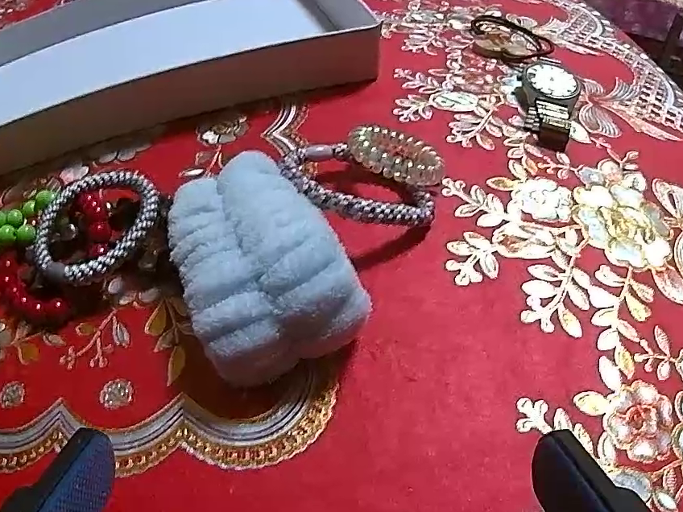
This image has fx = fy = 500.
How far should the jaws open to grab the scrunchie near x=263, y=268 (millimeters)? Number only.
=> 48
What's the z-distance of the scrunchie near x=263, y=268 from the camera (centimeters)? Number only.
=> 13.7
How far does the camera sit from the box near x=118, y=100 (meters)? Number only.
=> 0.229
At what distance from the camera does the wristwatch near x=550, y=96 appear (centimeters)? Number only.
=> 23.2
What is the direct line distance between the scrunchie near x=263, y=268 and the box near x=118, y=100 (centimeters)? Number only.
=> 15.7
